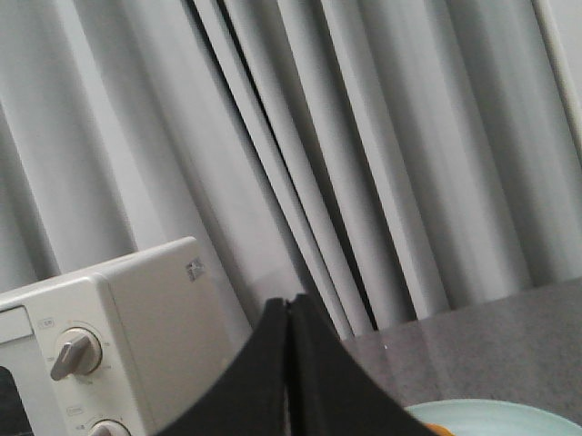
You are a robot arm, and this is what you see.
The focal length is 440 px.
**Question:** Tell me how far into the scene point (x=149, y=409) sits, measured from the camera.
**Answer:** 0.339 m

**Question:** What's the range from the camera to point (x=67, y=39)?
**Answer:** 0.686 m

**Question:** In this image, which is closer: point (x=332, y=111) or point (x=14, y=360)?
**Answer:** Point (x=14, y=360)

**Question:** Between point (x=112, y=209) and point (x=149, y=409), how far is it?
**Answer:** 0.452 m

**Question:** Give me the range from the camera to point (x=377, y=42).
**Answer:** 0.636 m

**Question:** What's the camera depth reading for point (x=336, y=272)?
**Answer:** 0.638 m

